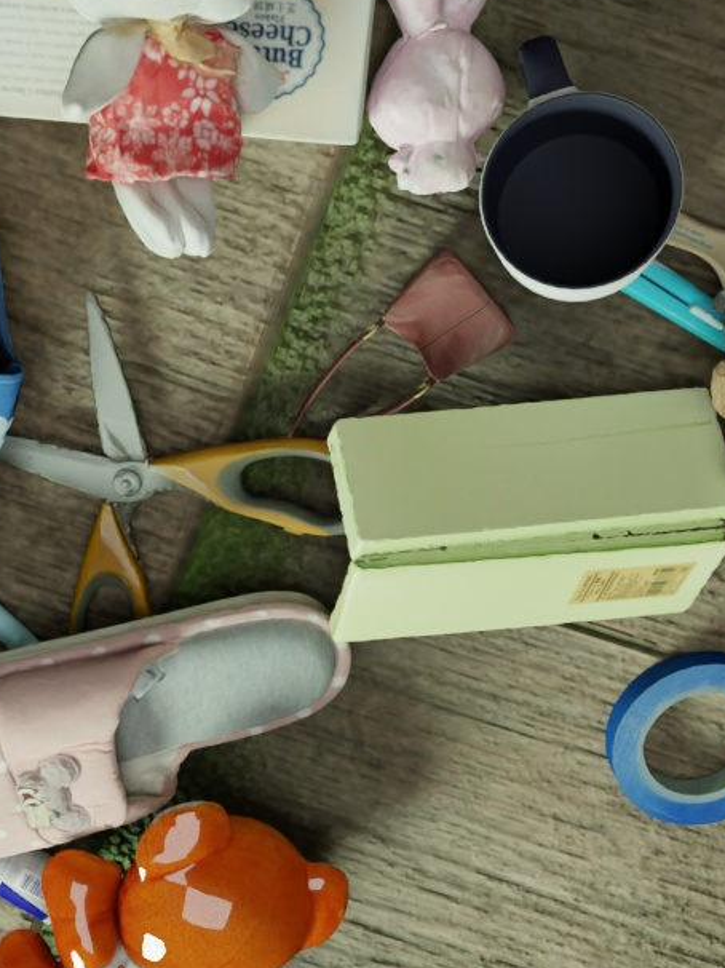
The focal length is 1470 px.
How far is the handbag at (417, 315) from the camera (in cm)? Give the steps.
Endpoints: (288, 435), (475, 276)
True size ≈ 11.8 cm
Apparent size = √((475 - 288)² + (435 - 276)²) = 245 px
Distance from the camera = focal length × true size / apparent size = 1470 × 11.8 / 245 = 70.8 cm
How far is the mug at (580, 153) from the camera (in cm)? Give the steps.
Endpoints: (550, 36), (550, 299)
True size ≈ 11.3 cm
Apparent size = 299 - 36 = 263 px
Distance from the camera = focal length × true size / apparent size = 1470 × 11.3 / 263 = 63.2 cm
